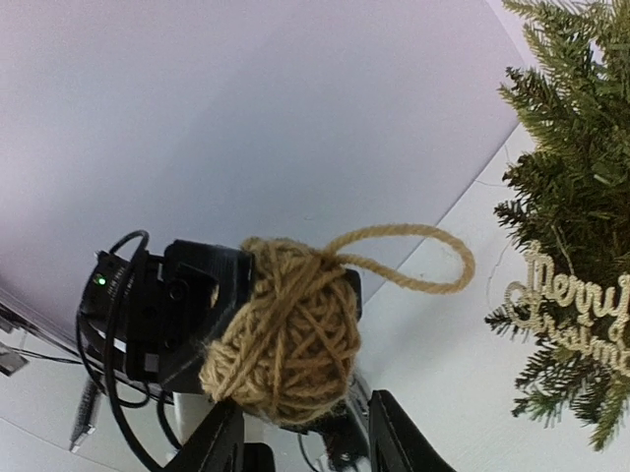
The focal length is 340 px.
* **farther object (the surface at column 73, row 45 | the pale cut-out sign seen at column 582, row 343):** the surface at column 73, row 45
